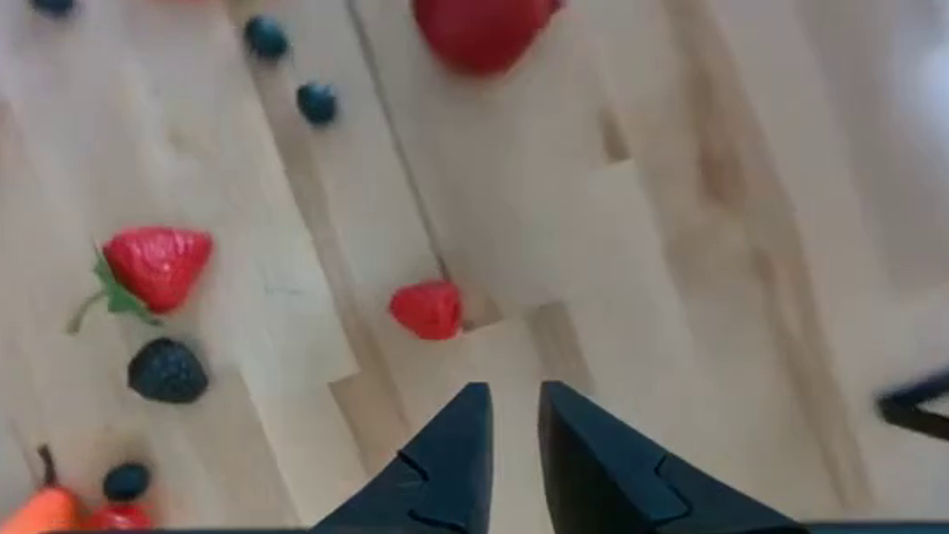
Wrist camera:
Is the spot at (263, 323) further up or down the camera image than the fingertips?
up
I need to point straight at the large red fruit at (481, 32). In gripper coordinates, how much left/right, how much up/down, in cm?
left by 0.7; up by 7.8
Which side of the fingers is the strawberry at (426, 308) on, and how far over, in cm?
left by 2.7
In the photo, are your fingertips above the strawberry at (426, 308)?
no
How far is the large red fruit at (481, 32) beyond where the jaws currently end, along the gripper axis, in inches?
4.7
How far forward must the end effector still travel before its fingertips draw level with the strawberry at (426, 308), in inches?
4.1
